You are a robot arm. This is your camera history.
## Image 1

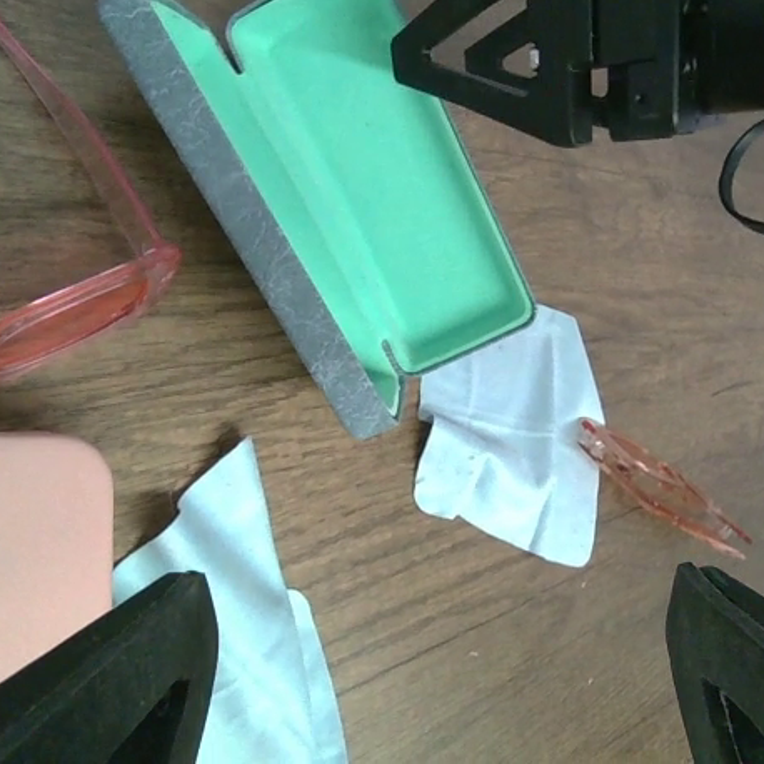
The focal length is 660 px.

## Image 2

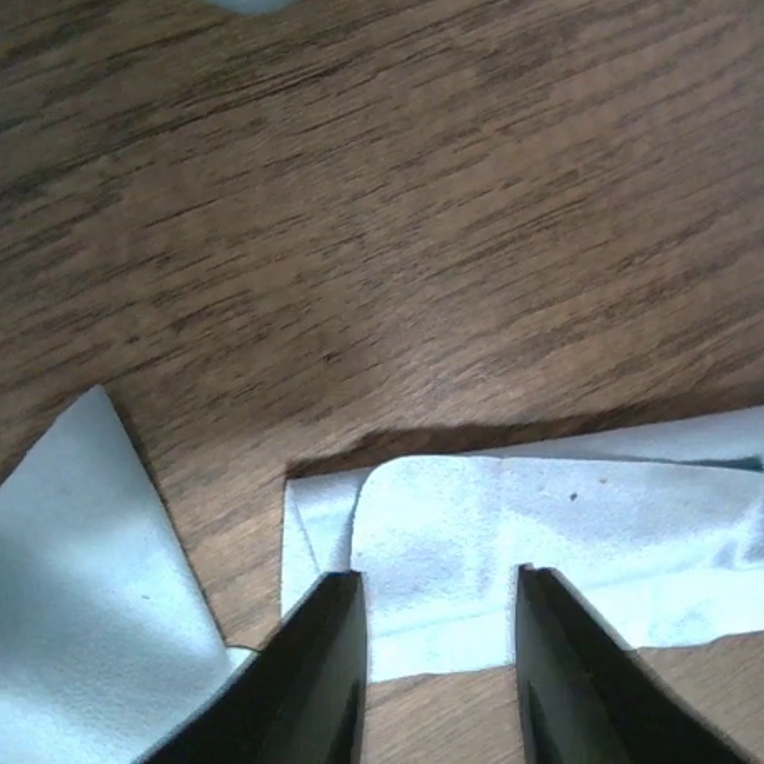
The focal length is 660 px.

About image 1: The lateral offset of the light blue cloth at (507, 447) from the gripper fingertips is 0.034 m right.
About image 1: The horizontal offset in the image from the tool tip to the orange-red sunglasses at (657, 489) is 0.135 m right.
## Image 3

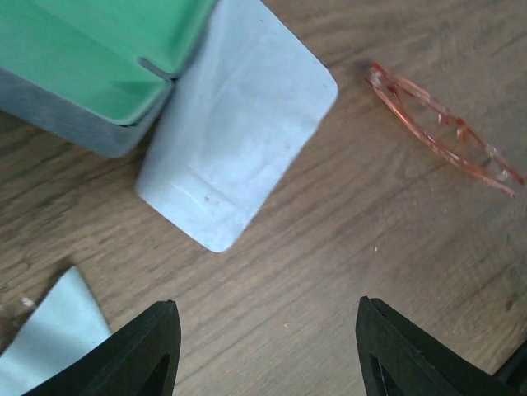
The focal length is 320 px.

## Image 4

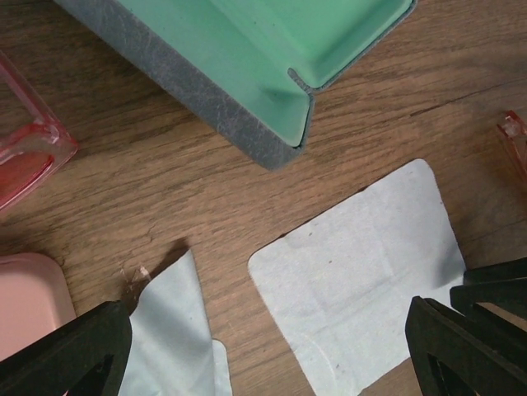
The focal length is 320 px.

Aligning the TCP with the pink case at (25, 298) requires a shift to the left.
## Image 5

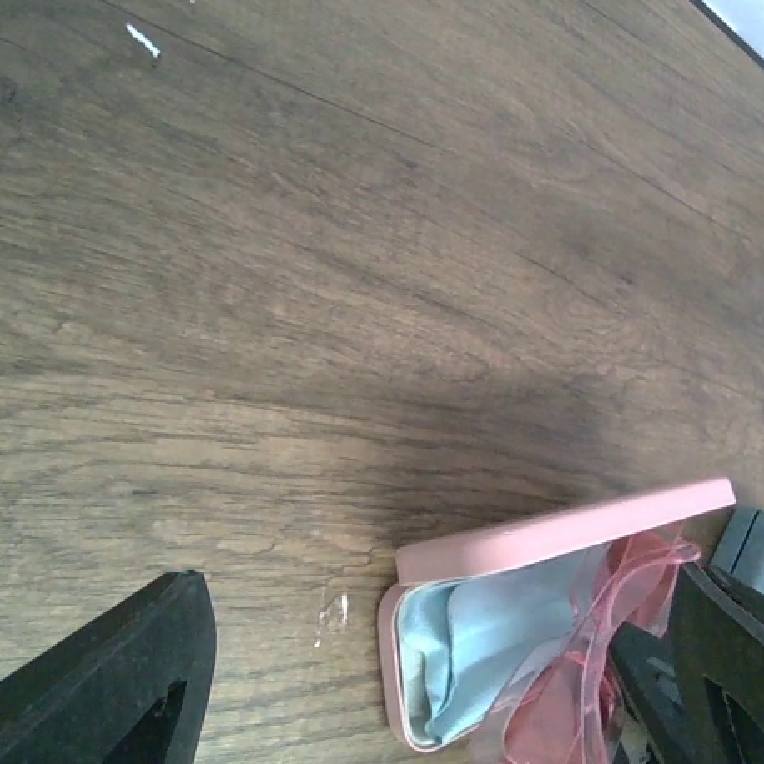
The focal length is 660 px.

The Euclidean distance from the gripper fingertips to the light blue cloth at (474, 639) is 0.227 m.
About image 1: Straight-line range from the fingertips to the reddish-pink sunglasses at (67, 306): 0.141 m.
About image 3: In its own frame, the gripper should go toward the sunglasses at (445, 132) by 0.141 m right and 0.014 m up.
